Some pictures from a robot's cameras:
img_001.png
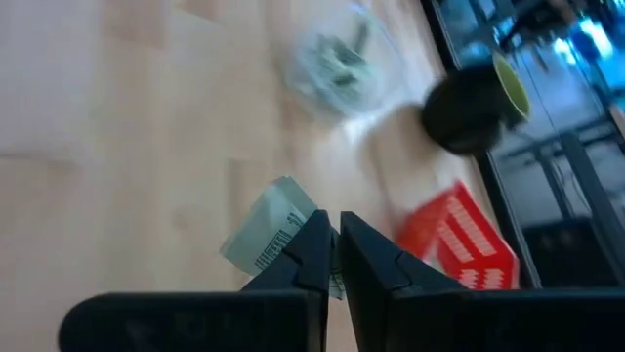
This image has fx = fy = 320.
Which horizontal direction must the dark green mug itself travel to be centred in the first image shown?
Left
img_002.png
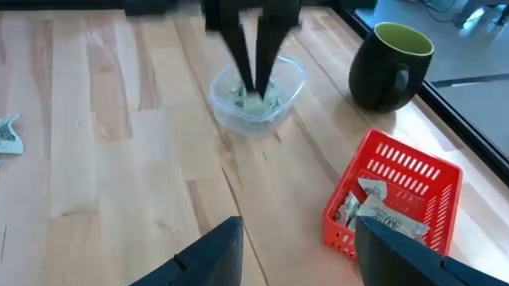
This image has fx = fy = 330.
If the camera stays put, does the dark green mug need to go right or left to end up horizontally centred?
Left
